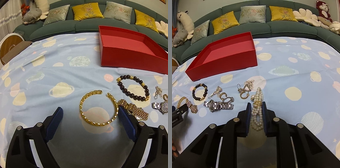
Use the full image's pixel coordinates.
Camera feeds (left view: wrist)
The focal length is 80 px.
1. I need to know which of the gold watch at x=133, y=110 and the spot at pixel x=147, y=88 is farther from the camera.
spot at pixel x=147, y=88
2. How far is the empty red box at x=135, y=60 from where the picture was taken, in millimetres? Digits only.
142
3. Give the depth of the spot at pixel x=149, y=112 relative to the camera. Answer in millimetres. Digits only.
96
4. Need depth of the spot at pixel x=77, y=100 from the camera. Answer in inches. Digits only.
5.0
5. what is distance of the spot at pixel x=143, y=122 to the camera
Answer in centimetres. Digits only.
6.0
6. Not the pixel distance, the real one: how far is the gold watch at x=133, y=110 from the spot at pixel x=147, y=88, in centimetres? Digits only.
6.6
